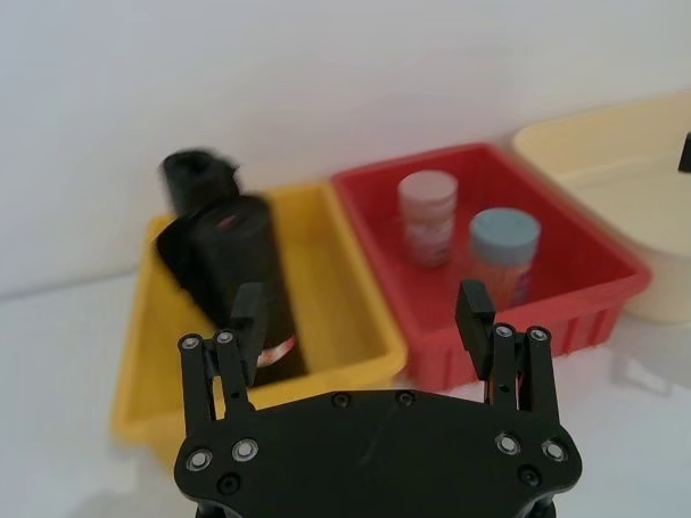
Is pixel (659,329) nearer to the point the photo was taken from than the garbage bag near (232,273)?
Nope.
